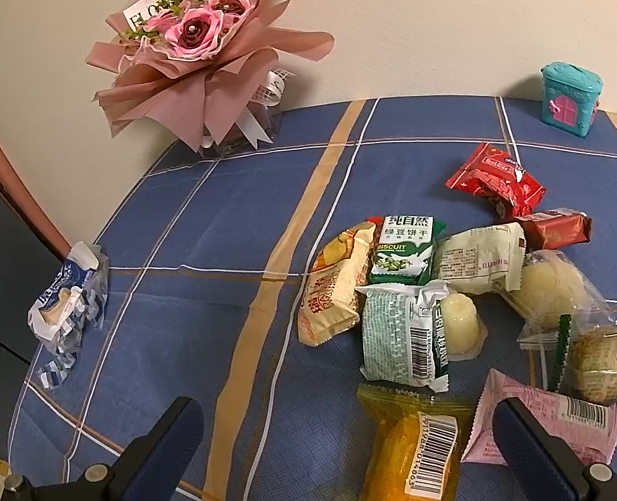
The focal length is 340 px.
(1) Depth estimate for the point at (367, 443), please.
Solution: About 198 mm
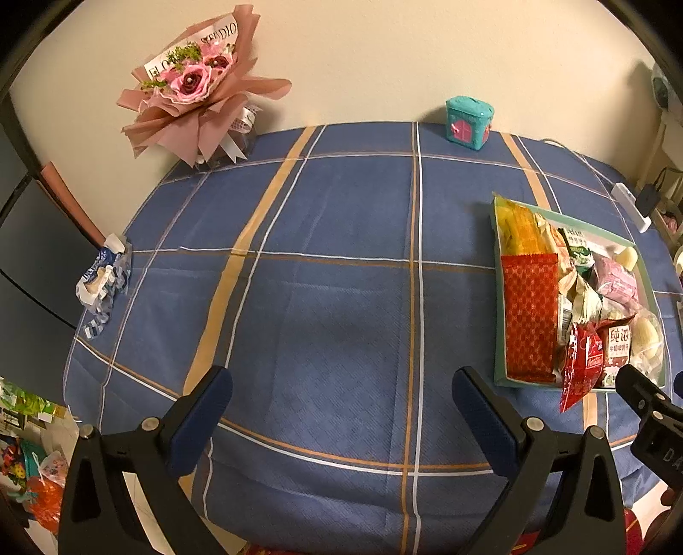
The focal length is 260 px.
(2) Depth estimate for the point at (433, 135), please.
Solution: About 426 mm
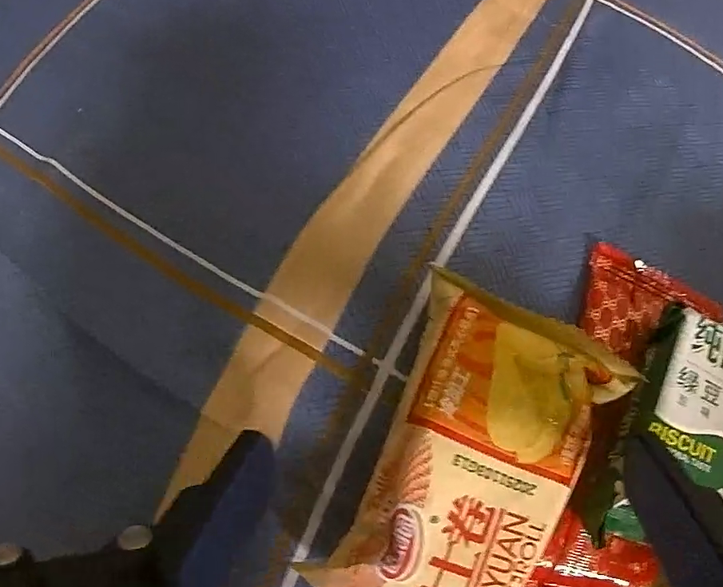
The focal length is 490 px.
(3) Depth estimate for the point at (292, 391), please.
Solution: About 147 mm
